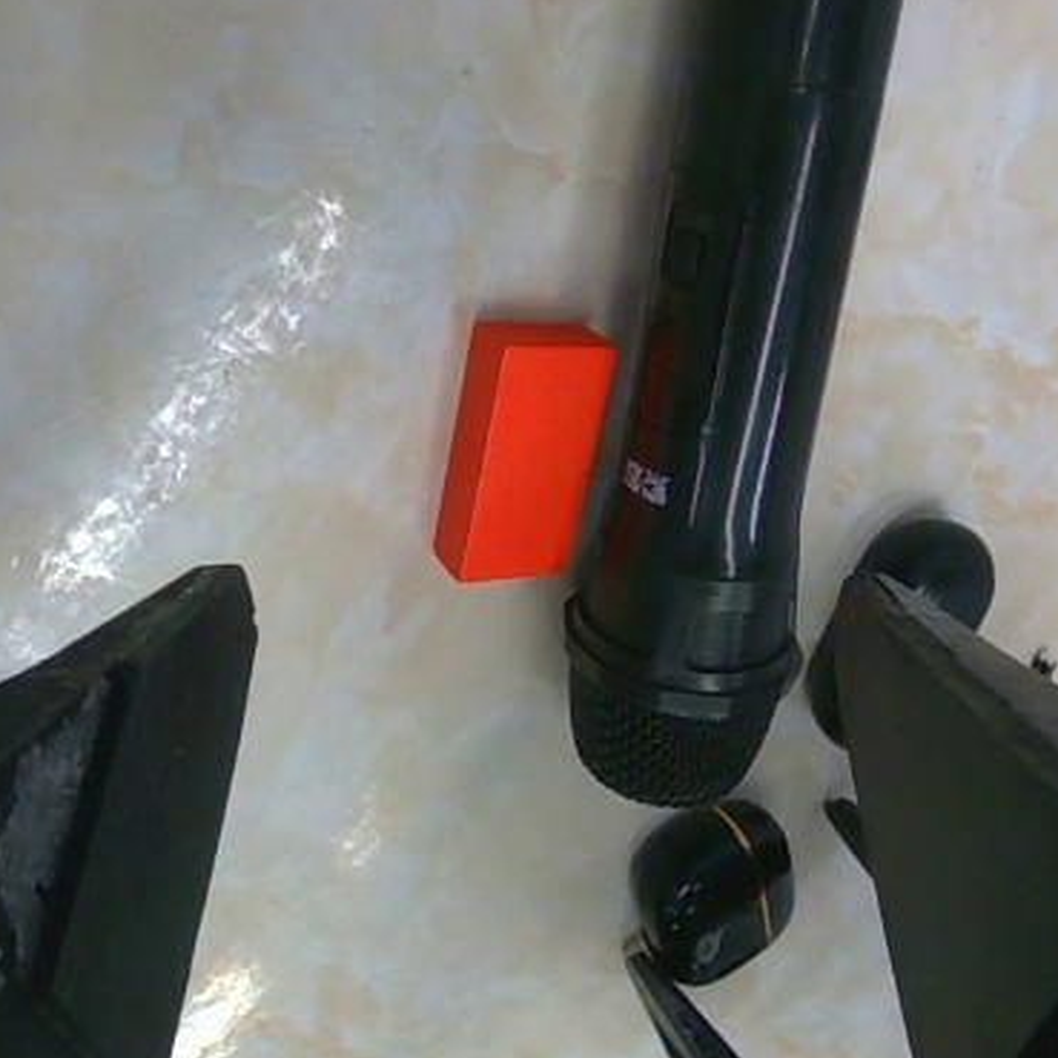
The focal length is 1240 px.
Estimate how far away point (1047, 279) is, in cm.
31.5
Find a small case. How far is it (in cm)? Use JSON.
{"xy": [712, 881], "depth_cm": 32.2}
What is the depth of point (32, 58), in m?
0.178
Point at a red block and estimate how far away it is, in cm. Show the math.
Location: (526, 451)
Edges: (499, 581), (548, 322)
Size in the image = √((548 − 499)² + (581 − 322)²) = 264 px
Physical size ≈ 5.3 cm
Distance = focal length × physical size / size in the image = 1240 × 5.3 / 264 = 24.9 cm
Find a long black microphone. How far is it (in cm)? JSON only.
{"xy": [761, 242], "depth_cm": 21.8}
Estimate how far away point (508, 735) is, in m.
0.286
